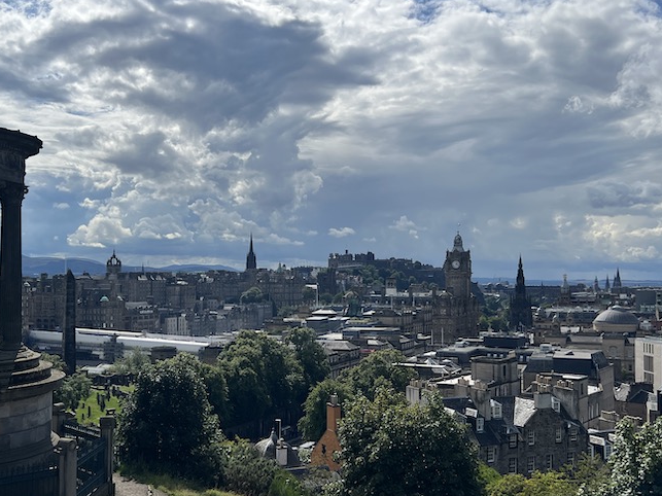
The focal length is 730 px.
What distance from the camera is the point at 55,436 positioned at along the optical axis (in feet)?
78.5

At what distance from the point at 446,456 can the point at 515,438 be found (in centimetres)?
2577

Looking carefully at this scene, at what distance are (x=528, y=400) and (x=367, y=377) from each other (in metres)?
20.1

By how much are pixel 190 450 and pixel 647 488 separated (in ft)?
64.4

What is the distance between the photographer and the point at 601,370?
78.5 meters

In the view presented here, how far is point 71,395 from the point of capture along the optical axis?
235ft

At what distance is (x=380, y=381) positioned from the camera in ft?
211

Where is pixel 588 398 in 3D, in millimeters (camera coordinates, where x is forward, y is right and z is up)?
(63180, 21968, -12950)

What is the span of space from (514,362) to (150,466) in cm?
4605

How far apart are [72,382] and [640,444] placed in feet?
231

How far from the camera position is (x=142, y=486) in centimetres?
2497

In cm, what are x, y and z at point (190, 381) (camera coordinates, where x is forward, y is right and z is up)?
(3405, -663, -631)

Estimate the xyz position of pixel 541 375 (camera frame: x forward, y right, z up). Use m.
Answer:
(66.55, 18.91, -11.53)

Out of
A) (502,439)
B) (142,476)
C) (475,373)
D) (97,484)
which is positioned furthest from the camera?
(475,373)

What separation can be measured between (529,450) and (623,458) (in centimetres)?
3809

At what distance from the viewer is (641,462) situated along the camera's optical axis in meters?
14.5

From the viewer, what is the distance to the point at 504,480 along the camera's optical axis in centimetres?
3932

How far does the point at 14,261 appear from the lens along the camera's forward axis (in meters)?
24.6

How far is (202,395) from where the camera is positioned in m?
34.1

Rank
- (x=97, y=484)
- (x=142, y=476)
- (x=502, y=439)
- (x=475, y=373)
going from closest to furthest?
(x=97, y=484) → (x=142, y=476) → (x=502, y=439) → (x=475, y=373)

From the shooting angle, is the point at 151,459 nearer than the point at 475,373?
Yes

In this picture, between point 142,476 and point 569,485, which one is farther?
point 569,485
